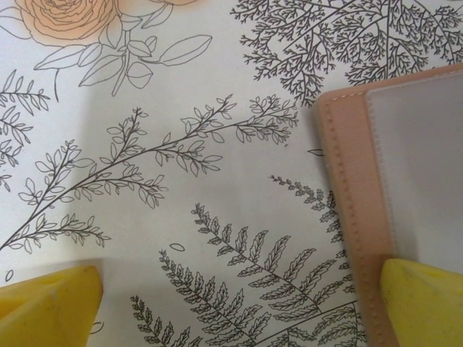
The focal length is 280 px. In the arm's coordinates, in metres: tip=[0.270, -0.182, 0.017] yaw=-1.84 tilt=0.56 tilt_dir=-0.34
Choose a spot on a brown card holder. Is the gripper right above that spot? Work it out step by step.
Brown card holder: at (344, 119)
Where the gripper would land: (238, 274)
Gap right in the picture ~ 0.037 m
Gap up in the picture ~ 0.053 m
Picture right, in the arm's axes = (cos(yaw), sin(yaw)) = (cos(-1.84), sin(-1.84)) = (-0.266, -0.964)
Picture up, in the arm's axes = (-sin(yaw), cos(yaw)) = (0.964, -0.266)
Move = gap right * picture right + gap up * picture up = 0.037 * (-0.266, -0.964) + 0.053 * (0.964, -0.266) = (0.041, -0.050) m
Target = tip + move = (0.270, -0.182) + (0.041, -0.050) = (0.311, -0.232) m
Distance to move = sqrt(0.041**2 + (-0.050)**2) = 0.065 m
Lined up (within 0.02 m)? 0.065 >= 0.02, so no
